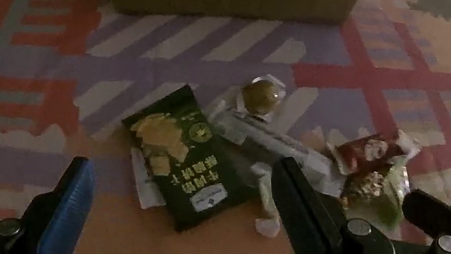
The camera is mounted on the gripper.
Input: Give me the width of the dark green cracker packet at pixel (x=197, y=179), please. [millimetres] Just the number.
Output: 47
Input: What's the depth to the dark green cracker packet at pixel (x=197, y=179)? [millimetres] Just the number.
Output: 186
